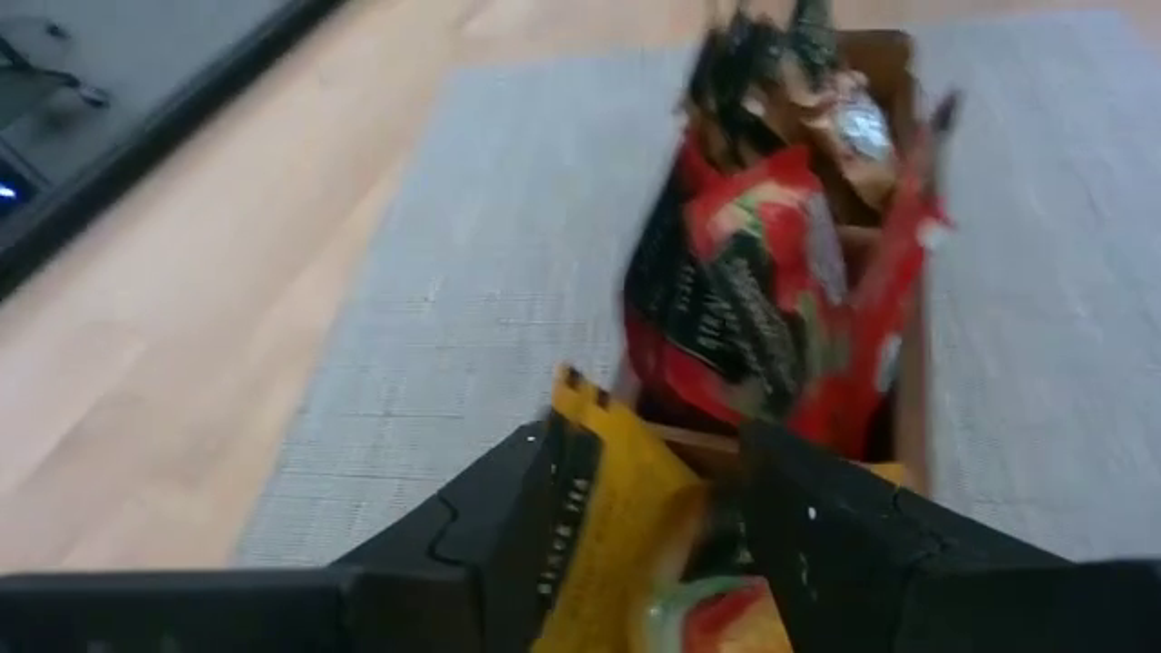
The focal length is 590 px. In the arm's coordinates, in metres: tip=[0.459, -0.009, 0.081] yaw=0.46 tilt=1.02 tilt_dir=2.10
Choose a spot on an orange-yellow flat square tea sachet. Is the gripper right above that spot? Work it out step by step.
Orange-yellow flat square tea sachet: pixel (608, 526)
Spot straight below the gripper: (644, 477)
Offset right in the picture ≈ -0.008 m
Offset up in the picture ≈ -0.009 m
Picture right, in the arm's axes = (cos(yaw), sin(yaw)) = (cos(0.46), sin(0.46)) = (0.896, 0.444)
Picture up, in the arm's axes = (-sin(yaw), cos(yaw)) = (-0.444, 0.896)
Move = offset right × picture right + offset up × picture up = -0.008 × (0.896, 0.444) + (-0.009) × (-0.444, 0.896) = (-0.003, -0.012) m
Target = tip + move = (0.459, -0.009) + (-0.003, -0.012) = (0.456, -0.021) m
Length of the move = √((-0.003)² + (-0.012)²) = 0.012 m
Lined up (within 0.02 m)? 0.012 < 0.02, so yes
